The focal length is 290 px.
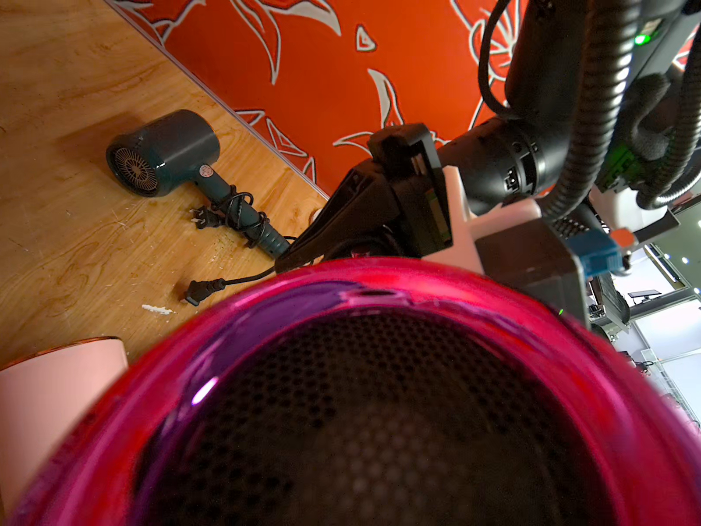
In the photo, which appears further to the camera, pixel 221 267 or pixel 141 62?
pixel 141 62

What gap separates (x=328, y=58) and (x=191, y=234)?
40.4cm

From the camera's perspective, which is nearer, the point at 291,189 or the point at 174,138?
the point at 174,138

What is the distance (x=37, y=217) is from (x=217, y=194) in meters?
0.171

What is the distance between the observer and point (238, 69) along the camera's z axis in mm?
611

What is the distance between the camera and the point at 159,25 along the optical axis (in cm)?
58.7

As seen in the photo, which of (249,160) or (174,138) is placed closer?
(174,138)

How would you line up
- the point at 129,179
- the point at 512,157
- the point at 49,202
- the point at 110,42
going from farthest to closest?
the point at 110,42 > the point at 129,179 > the point at 49,202 > the point at 512,157

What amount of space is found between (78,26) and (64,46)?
0.168 feet

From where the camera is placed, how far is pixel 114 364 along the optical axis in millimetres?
252

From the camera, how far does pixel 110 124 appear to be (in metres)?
0.413

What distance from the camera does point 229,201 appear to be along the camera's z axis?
0.431m

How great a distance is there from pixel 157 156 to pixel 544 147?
1.300 feet

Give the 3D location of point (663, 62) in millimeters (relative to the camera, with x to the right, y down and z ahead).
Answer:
(152, -91, 125)

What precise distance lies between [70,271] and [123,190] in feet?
0.375

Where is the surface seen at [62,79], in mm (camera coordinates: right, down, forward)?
(-354, -213, 397)

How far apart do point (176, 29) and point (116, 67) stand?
198mm

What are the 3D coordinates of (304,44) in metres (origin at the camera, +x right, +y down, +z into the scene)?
(-0.085, -0.390, 0.561)

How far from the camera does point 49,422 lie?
0.718 ft

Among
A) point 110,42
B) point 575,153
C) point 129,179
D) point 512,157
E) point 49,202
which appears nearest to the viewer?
point 575,153

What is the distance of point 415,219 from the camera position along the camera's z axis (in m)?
0.149

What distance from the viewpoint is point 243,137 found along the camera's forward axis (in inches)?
22.70

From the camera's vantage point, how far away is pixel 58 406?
0.223 meters
